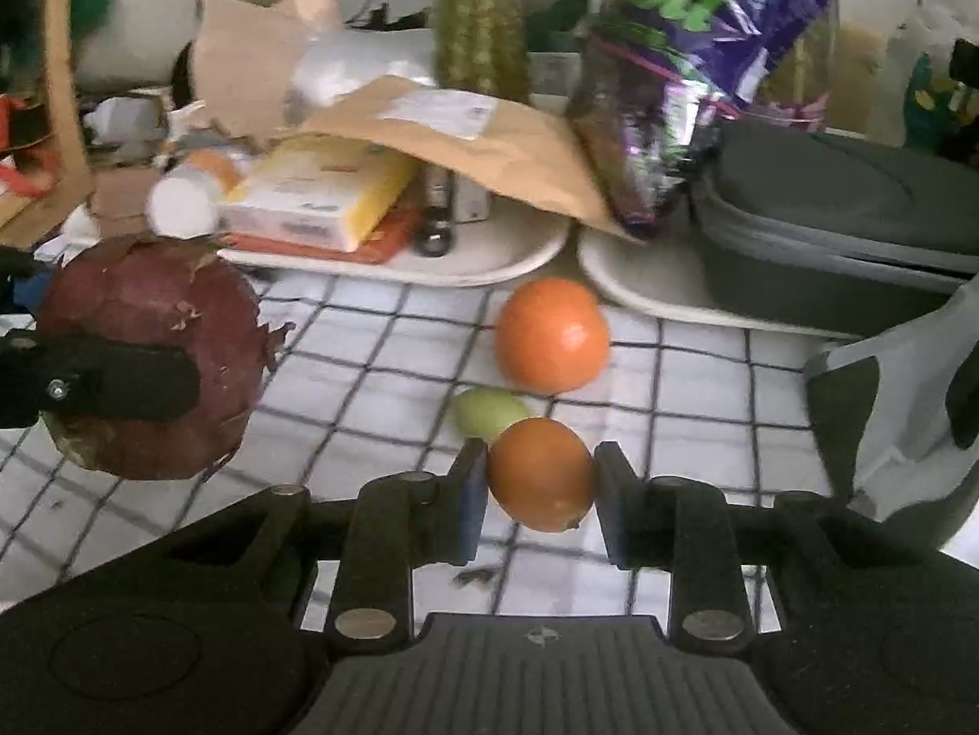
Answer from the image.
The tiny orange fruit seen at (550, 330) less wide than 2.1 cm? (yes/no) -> No.
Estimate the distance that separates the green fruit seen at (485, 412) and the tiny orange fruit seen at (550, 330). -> I'd say 4.3 cm.
